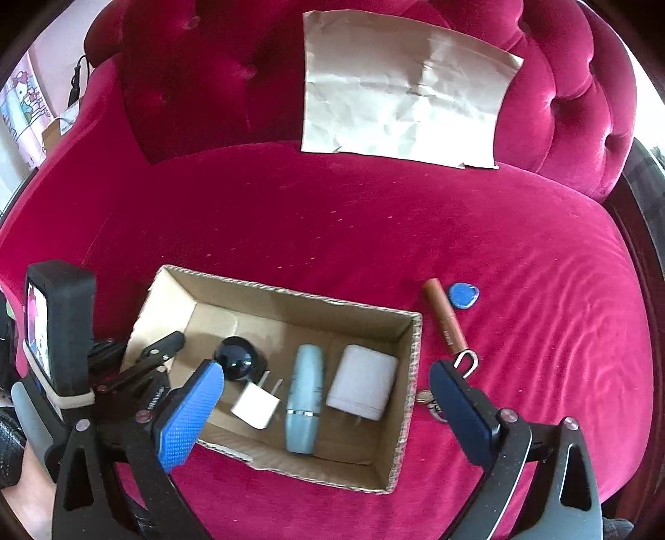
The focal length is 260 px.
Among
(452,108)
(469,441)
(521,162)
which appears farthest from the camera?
(521,162)

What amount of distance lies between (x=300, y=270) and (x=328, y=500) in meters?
0.220

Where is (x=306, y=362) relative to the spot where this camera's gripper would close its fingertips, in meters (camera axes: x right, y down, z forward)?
(-0.019, 0.022, 0.063)

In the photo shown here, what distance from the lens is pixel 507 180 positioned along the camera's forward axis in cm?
30.3

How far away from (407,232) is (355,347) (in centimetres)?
14.7

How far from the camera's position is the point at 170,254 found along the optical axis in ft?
0.893

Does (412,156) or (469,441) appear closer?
(469,441)

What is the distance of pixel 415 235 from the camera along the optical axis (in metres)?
0.264

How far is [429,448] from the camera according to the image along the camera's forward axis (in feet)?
0.571

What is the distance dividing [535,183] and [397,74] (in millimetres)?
292

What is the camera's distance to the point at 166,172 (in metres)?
0.362

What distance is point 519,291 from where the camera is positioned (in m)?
0.227

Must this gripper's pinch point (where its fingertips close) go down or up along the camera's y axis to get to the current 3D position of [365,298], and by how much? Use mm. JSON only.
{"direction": "up", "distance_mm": 27}

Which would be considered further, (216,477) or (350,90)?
(350,90)

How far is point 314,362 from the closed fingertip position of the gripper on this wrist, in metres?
0.068

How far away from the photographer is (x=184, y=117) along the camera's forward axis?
33.8 cm

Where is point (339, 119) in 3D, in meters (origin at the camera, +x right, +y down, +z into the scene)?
(0.014, -0.250, 0.319)

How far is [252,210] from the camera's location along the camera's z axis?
29.4 cm

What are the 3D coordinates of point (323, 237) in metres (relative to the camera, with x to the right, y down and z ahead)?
(-0.007, -0.053, 0.268)

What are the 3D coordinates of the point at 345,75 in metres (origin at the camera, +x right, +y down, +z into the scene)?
(0.023, -0.306, 0.271)

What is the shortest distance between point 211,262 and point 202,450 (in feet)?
0.650

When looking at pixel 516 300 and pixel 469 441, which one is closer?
pixel 469 441

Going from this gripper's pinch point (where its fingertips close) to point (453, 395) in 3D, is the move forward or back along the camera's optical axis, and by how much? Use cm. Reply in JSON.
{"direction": "back", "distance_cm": 4.7}

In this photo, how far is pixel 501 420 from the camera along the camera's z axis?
0.061 metres

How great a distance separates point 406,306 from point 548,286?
7.71 inches

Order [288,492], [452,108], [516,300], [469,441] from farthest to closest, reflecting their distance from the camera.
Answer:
[452,108], [516,300], [288,492], [469,441]

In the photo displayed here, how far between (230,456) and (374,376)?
4.52 inches
